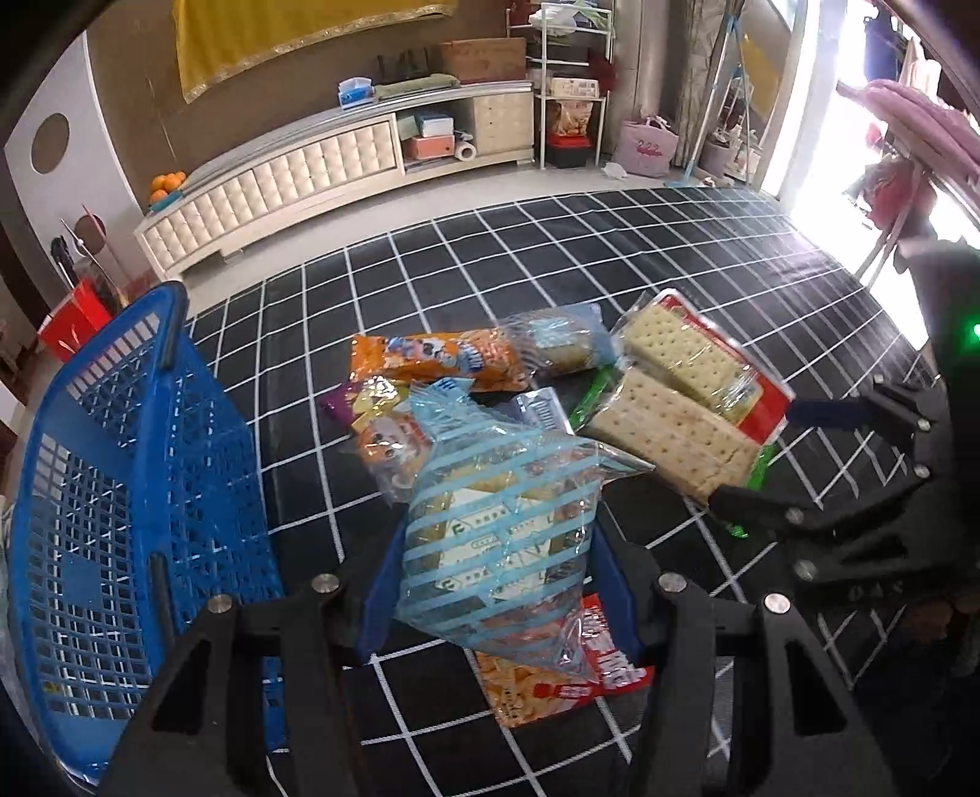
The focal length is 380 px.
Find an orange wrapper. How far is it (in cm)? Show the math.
Location: (481, 355)
Edges: (350, 362), (519, 359)
Apparent size = √((519 - 350)² + (362 - 359)²) = 169 px
True size ≈ 10.7 cm
Depth = focal length × true size / apparent size = 380 × 10.7 / 169 = 24.1 cm
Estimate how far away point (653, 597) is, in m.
0.072
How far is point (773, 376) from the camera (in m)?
0.252
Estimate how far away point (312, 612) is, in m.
0.063
